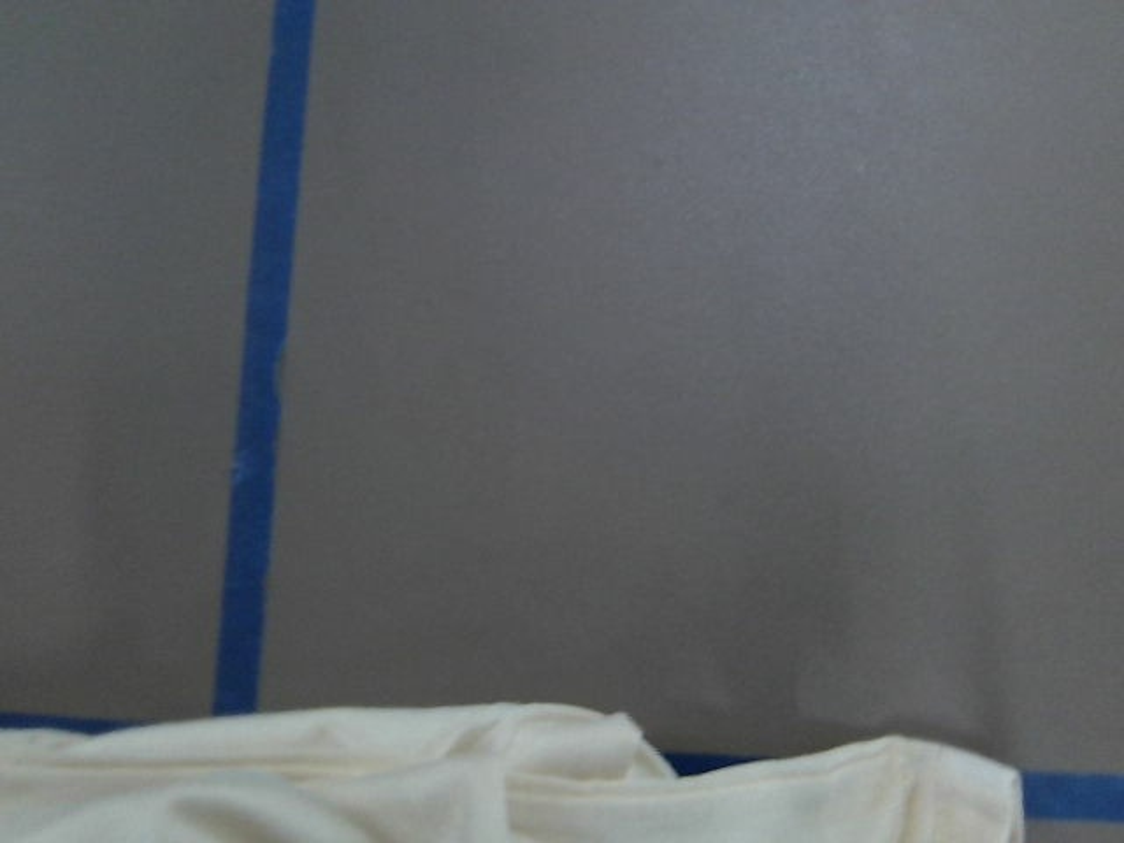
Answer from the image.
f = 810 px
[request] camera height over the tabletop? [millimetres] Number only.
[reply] 182
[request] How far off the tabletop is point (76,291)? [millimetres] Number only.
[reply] 0
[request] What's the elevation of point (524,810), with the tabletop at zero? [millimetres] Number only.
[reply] 19
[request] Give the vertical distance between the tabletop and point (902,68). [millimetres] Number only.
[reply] 0
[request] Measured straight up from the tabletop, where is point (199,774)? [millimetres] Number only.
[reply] 16
